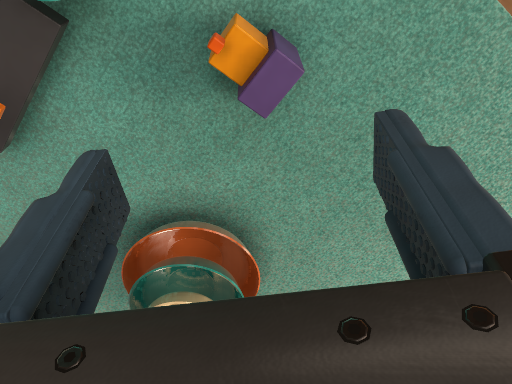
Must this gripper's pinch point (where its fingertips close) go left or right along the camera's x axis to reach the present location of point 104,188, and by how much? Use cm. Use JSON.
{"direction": "left", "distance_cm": 4.8}

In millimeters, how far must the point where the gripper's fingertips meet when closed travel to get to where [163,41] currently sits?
334

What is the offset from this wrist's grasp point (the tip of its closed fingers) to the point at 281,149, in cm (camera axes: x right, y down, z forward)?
(3.6, -4.2, 35.9)

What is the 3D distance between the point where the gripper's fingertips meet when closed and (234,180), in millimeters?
384

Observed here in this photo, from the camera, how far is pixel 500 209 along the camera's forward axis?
9.1cm

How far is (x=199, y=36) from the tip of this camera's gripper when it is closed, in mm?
326

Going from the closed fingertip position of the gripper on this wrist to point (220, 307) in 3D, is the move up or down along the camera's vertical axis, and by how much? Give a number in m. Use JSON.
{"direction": "down", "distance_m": 0.029}

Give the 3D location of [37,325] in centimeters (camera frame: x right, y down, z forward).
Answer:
(-3.7, 2.3, 7.0)

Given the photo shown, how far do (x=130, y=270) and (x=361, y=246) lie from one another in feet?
1.092

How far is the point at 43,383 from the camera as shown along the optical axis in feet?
0.197

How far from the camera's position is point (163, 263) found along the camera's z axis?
501 millimetres

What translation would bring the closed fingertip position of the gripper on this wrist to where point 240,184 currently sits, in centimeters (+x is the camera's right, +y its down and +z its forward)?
(-1.6, 0.1, 38.7)

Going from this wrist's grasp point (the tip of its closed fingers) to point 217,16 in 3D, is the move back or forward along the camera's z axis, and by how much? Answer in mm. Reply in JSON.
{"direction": "forward", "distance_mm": 271}

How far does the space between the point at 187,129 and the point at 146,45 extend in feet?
0.343

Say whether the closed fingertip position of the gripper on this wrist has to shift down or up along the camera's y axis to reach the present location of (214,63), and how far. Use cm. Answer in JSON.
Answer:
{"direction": "up", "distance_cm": 11.0}

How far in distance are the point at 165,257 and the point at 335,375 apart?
0.568m

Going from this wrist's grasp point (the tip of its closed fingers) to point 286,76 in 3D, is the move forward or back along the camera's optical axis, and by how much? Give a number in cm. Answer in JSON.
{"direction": "forward", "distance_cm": 22.6}

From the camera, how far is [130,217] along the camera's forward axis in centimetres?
56.8

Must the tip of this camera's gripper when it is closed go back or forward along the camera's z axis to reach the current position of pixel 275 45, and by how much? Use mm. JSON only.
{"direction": "forward", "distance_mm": 222}

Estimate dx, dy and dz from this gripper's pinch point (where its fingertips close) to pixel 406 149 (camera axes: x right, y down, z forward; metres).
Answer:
(0.048, -0.002, -0.035)
